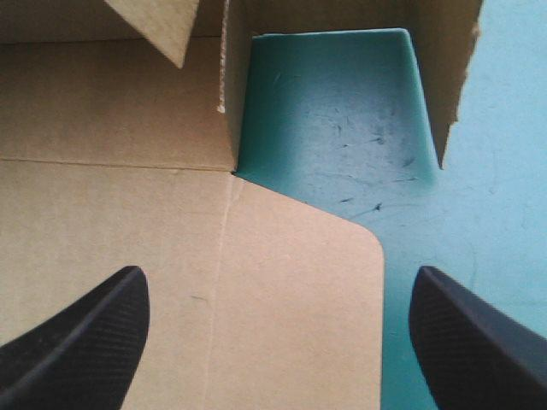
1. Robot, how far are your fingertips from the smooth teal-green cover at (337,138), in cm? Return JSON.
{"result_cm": 16}
